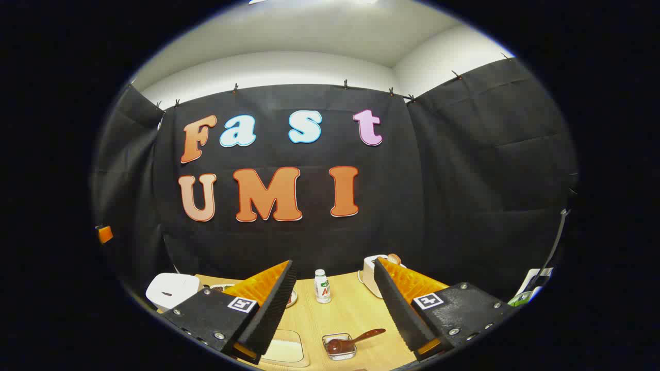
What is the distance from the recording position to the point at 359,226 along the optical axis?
976 mm

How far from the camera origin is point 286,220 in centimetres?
87.9

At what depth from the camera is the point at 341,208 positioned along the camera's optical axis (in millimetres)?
954

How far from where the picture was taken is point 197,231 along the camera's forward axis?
75.0cm

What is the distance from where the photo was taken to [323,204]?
36.57 inches

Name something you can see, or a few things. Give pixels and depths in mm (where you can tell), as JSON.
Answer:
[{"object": "shallow pale rectangular tray", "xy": [284, 351]}, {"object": "cooker", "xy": [173, 290]}, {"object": "bottle", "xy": [322, 286], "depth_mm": 530}, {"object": "small clear dish", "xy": [340, 356]}]

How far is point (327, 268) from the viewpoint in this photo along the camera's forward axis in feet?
3.017

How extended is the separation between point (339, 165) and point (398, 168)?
0.423 meters

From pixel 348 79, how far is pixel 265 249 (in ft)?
5.183

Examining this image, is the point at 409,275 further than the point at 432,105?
No

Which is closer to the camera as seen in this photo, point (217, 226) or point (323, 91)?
point (217, 226)

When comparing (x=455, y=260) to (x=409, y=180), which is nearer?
(x=455, y=260)

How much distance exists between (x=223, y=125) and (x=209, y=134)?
0.371 ft

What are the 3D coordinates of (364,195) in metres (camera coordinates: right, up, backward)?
(0.188, -0.046, -0.993)

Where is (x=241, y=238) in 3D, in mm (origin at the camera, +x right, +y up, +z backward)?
(-535, -331, -816)

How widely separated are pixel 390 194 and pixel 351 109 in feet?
2.285

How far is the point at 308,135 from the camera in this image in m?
0.925

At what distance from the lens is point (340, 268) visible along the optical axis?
36.96 inches
